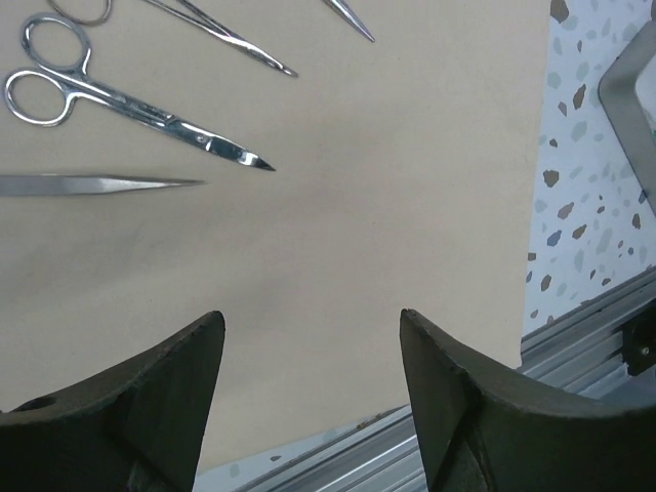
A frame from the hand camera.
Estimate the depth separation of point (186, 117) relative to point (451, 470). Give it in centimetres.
12.8 cm
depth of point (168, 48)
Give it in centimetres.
20.8 cm
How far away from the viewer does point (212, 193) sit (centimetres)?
23.4 cm
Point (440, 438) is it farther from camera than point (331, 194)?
No
